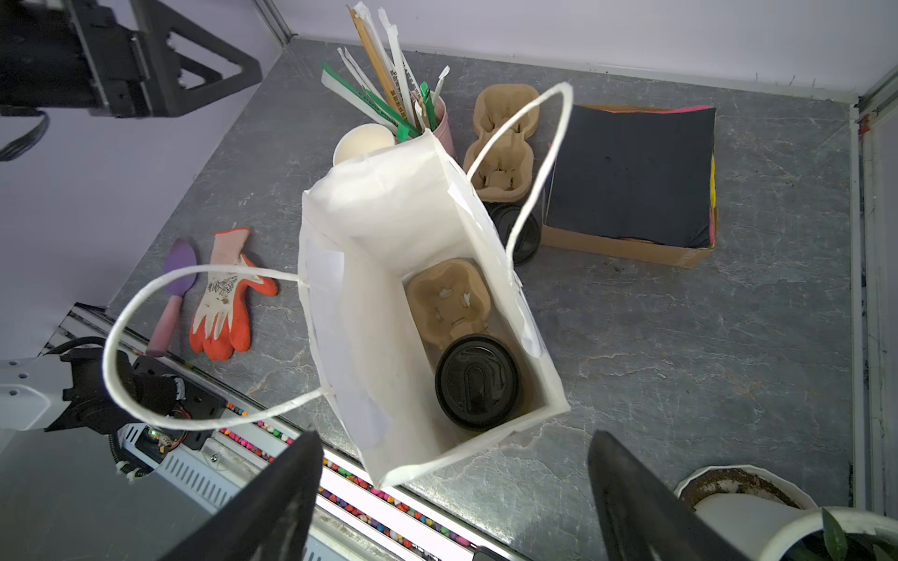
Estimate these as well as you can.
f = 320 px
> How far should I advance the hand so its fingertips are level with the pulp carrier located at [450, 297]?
About 12.9 inches along the axis.
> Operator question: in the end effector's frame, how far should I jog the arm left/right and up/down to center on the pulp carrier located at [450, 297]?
The gripper should go 0.1 inches to the left and 5.6 inches down.
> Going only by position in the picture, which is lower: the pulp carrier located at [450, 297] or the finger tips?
The finger tips are lower in the picture.
